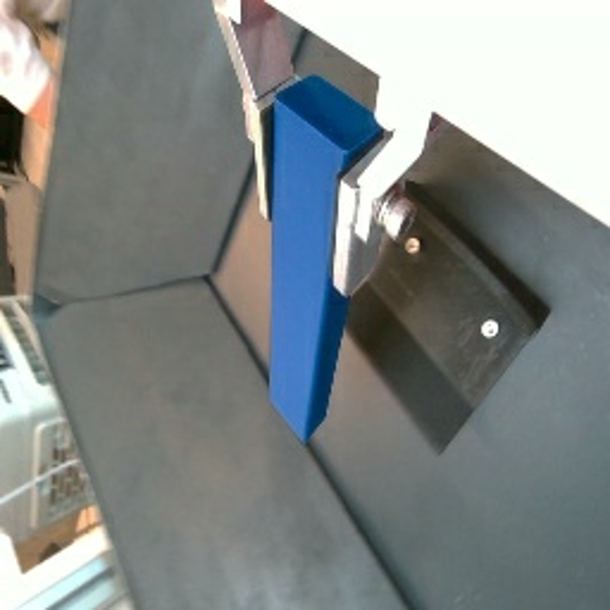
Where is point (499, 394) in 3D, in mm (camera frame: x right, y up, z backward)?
(154, -51, -283)

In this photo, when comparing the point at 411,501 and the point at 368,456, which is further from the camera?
the point at 368,456

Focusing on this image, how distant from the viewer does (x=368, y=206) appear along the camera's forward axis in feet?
0.337

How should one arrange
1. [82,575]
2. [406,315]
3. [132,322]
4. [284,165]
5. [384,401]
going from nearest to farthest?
[284,165]
[406,315]
[384,401]
[82,575]
[132,322]

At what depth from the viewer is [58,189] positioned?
0.432 m

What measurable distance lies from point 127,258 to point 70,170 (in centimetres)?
9.6

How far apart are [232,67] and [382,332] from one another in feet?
0.812

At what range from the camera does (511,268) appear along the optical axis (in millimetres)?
271

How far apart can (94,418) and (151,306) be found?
11.9 cm

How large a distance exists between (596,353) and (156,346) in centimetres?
42.9

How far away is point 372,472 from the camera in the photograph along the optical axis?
0.357 metres

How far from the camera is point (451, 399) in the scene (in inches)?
11.49

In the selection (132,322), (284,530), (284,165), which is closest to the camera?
(284,165)

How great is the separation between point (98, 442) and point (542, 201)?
0.463 meters

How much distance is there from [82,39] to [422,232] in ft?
1.174

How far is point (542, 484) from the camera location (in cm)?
26.9

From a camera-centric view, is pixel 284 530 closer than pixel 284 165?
No

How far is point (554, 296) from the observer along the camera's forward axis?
0.256 m

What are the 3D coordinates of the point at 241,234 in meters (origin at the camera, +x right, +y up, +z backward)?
(-0.067, 0.062, -0.441)

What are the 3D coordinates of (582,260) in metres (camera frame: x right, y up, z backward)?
(0.189, 0.022, -0.245)

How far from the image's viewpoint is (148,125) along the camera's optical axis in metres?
0.399

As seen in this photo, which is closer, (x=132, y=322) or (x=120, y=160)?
(x=120, y=160)

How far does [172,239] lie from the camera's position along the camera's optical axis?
1.491ft
